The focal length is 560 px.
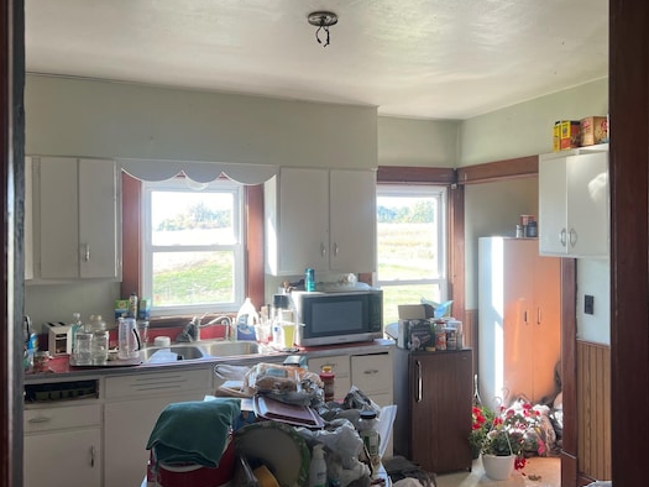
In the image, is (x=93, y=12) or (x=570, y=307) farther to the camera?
(x=570, y=307)

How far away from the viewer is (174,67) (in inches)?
127

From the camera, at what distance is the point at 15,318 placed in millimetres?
533

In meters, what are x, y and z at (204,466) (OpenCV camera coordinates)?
(-0.35, 0.64, 1.63)

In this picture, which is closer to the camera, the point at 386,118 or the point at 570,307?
the point at 570,307

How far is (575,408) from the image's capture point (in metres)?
3.67

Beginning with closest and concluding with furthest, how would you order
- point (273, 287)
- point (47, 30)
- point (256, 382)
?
point (256, 382) → point (47, 30) → point (273, 287)

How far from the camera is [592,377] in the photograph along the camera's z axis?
11.6 feet

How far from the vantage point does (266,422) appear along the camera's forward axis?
5.93 feet

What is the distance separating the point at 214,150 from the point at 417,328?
6.22 feet

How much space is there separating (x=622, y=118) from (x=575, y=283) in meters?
3.13

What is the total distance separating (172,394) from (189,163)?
149 cm

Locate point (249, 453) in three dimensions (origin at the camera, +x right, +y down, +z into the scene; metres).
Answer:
(-0.24, 0.66, 1.78)

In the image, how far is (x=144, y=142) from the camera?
3640 mm

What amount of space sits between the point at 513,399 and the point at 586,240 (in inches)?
71.3

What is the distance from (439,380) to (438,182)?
1.72 metres

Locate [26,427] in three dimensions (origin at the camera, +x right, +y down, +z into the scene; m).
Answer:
(-1.59, 0.98, 3.05)

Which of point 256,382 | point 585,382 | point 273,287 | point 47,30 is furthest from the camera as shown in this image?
point 273,287

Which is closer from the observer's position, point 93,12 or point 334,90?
point 93,12

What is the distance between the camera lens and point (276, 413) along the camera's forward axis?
1895 millimetres

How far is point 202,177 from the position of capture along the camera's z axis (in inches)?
149

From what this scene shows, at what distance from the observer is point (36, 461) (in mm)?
3091

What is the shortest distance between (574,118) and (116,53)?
2.84 meters
